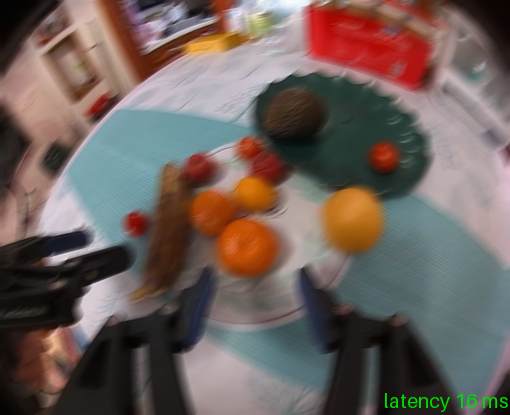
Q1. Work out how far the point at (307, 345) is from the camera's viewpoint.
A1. Approximately 13 cm.

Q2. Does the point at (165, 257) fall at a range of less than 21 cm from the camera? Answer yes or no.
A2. Yes.

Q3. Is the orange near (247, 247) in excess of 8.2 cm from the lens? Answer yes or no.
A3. Yes.

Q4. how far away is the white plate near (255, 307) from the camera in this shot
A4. Approximately 15 cm.

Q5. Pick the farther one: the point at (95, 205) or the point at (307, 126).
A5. The point at (95, 205).

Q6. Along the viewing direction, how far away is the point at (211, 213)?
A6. Approximately 16 cm.

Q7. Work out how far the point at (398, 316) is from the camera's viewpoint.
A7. Approximately 6 cm.

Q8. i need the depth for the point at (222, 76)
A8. Approximately 32 cm.

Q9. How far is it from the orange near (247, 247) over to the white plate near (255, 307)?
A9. Approximately 6 cm.

